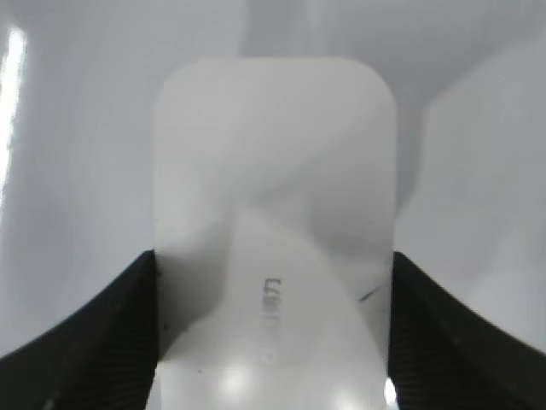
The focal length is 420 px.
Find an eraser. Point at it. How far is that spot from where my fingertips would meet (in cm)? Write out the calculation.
Where the fingertips would meet: at (270, 277), depth ≈ 12.1 cm
Eraser: at (274, 171), depth ≈ 10.3 cm
Ahead = object depth - fingertip depth = 10.3 - 12.1 = -1.8 cm
Right of the fingertips ≈ 0.1 cm
Down from the fingertips ≈ -3.0 cm
Total distance = √(ahead² + right² + down²) = √((-1.8)² + 0.1² + (-3.0)²) = 3.5 cm
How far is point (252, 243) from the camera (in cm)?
10.5
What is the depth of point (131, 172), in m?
0.188
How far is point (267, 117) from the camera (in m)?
0.102
